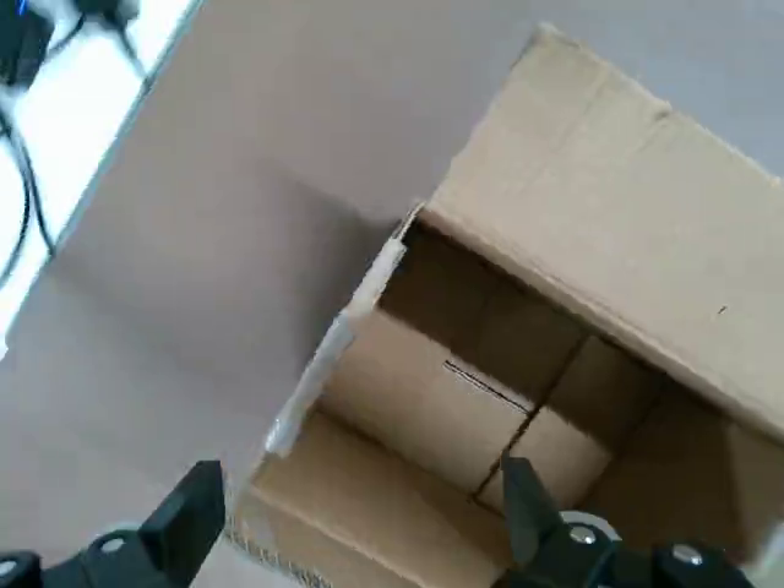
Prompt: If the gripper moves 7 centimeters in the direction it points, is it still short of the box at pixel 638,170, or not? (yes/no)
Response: Yes

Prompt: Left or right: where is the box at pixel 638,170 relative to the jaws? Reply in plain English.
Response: Measured against the claw, the box at pixel 638,170 lies right.

